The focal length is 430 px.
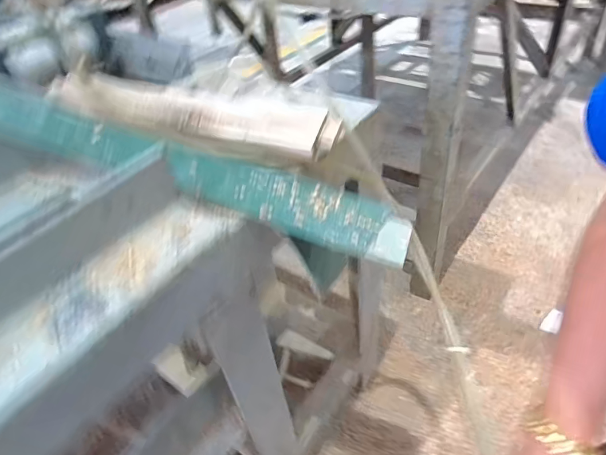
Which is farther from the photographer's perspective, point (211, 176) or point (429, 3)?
point (429, 3)

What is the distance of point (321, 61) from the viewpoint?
2088 millimetres

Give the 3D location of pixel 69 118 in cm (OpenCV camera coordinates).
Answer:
(-28.5, -13.3, 52.0)

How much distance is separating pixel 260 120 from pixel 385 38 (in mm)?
2362

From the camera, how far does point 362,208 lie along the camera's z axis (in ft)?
1.486

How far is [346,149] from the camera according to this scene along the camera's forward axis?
0.520 meters

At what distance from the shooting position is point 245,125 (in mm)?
503

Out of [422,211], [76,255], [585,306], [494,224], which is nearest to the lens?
[585,306]

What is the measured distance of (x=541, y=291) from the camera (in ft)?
3.896

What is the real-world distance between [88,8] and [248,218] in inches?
22.81

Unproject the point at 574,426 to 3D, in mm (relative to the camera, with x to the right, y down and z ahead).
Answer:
(211, 155, 332)

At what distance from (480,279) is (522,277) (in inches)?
4.63

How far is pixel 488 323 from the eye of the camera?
1131 millimetres

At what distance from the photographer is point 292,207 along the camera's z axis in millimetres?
446

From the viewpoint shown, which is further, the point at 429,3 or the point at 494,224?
the point at 494,224

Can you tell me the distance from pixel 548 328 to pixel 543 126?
1.082m

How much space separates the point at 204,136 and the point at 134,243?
0.531 ft

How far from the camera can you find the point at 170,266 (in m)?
0.391

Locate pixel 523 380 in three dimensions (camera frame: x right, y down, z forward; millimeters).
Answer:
(523, 362, 1012)

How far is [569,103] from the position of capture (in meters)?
1.860

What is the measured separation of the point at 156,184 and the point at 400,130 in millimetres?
1591

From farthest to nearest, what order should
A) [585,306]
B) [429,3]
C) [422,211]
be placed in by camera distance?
[422,211]
[429,3]
[585,306]
